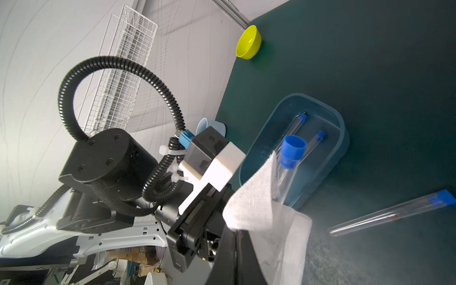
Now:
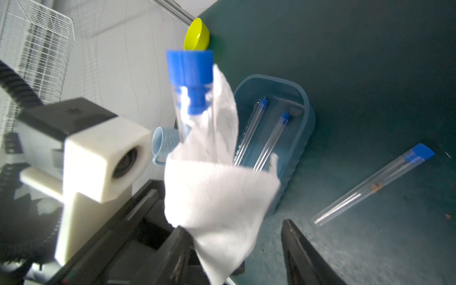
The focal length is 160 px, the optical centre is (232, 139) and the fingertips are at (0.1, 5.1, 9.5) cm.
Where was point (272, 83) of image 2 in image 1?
[313, 103]
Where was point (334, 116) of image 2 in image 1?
[368, 143]
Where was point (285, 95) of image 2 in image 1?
[324, 114]
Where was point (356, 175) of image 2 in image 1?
[378, 202]
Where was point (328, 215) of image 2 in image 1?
[344, 229]
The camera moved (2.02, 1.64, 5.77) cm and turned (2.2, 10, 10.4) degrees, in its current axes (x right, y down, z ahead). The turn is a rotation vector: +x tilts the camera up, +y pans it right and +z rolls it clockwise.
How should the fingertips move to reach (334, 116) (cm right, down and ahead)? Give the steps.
Match in image 1: (368, 143)
Lens distortion: small, but non-square pixels can throw off triangulation
Estimated depth ≈ 24.9 cm
Right of the camera ≈ 15.9 cm
Down from the camera ≈ -3.4 cm
Offset = (right, down, depth) − fingertips = (15.9, -3.4, 24.9) − (0.1, 5.1, 9.5) = (15.8, -8.5, 15.4) cm
Between the fingers? no
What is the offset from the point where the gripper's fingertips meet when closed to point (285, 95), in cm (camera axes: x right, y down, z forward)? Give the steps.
Match in image 1: (324, 114)
Lens distortion: small
Corrected for the turn = (324, 114) rotated by (-2.2, -10, -10.4) degrees = (285, 109)
Shift in y = 109 − 95 = 14 px
Pixels from centre = 109 − 139 = -30 px
Depth = (focal length × move down − pixels from centre × move ahead) ÷ shift = (160 × 1.64 − (-30) × 5.77) ÷ 14 = (262.4 − (-173.1)) ÷ 14 = 435.5 ÷ 14 = 31.1 cm
Right of the camera ≈ 10.3 cm
Down from the camera ≈ -8.0 cm
Offset = (right, down, depth) − fingertips = (10.3, -8.0, 31.1) − (0.1, 5.1, 9.5) = (10.2, -13.1, 21.6) cm
Between the fingers? no
